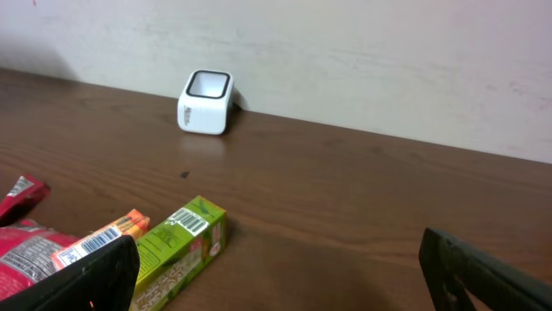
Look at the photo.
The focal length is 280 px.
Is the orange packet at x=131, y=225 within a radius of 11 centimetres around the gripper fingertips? nope
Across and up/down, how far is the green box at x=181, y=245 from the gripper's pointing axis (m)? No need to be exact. Go 0.08 metres left and 0.09 metres down.
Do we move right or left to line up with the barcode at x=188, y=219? Left, judging by the image.
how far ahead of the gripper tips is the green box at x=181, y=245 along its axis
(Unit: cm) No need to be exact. It's 10 centimetres.
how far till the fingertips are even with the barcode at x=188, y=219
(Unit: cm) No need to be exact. Estimated 13 centimetres.
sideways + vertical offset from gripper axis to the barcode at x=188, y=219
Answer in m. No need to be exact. The gripper should go 0.08 metres left and 0.09 metres down.
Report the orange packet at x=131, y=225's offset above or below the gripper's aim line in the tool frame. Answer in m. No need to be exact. You'd move 0.09 metres down.
